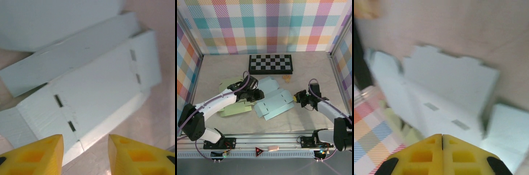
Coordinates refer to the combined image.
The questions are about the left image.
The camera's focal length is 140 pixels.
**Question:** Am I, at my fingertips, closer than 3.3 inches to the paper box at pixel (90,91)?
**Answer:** no

